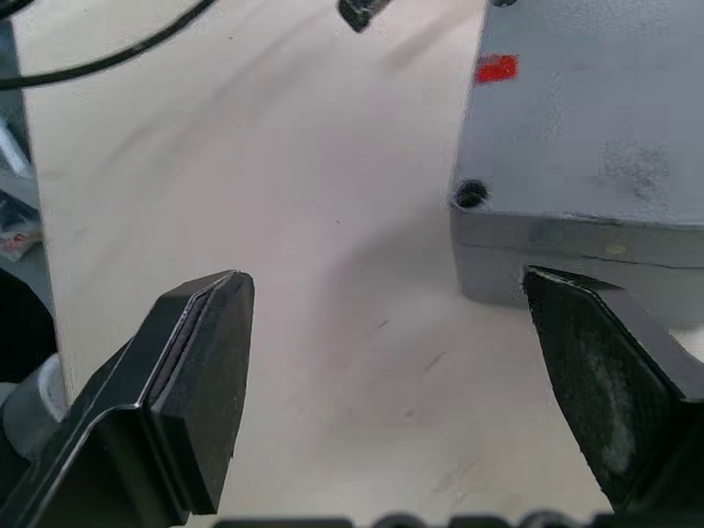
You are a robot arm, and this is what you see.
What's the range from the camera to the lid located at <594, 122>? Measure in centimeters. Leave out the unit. 9.7
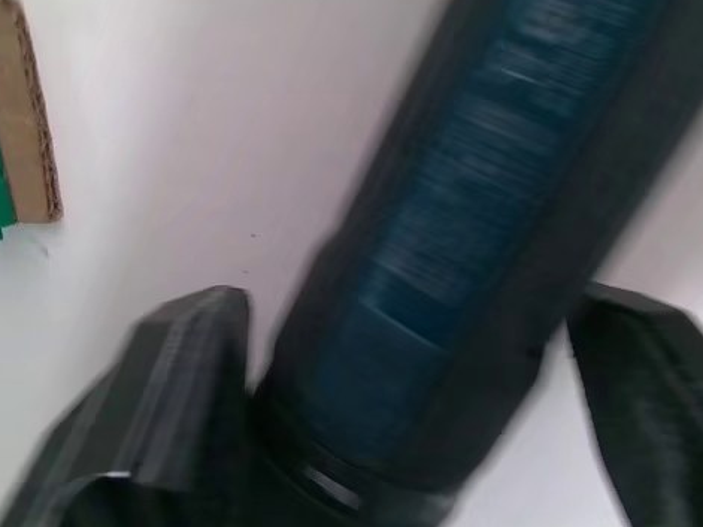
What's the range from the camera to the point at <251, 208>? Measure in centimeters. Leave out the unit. 10.9
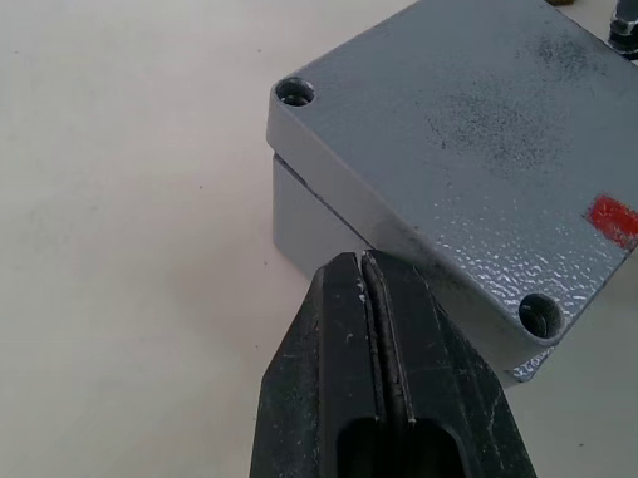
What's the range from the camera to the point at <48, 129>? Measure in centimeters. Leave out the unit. 16.3
